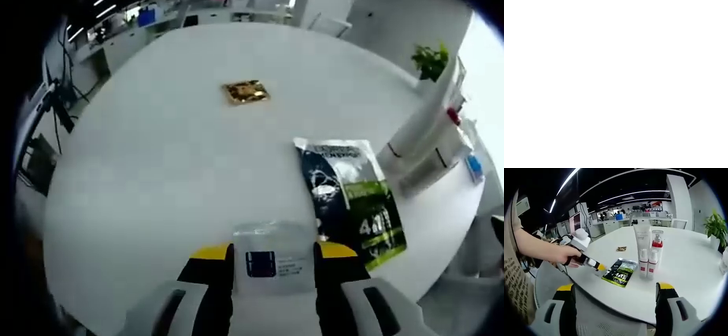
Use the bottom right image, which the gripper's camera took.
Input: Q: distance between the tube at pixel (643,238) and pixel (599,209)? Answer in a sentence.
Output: The straight-line distance between the tube at pixel (643,238) and pixel (599,209) is 570.5 centimetres.
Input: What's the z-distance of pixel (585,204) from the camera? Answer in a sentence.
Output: Looking through the camera, pixel (585,204) is about 393.4 centimetres away.
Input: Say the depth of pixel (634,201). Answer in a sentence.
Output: Pixel (634,201) sits 448.3 centimetres from the camera.
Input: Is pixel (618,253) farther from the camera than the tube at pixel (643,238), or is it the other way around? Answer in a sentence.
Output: Of pixel (618,253) and the tube at pixel (643,238), the camera is farther from pixel (618,253).
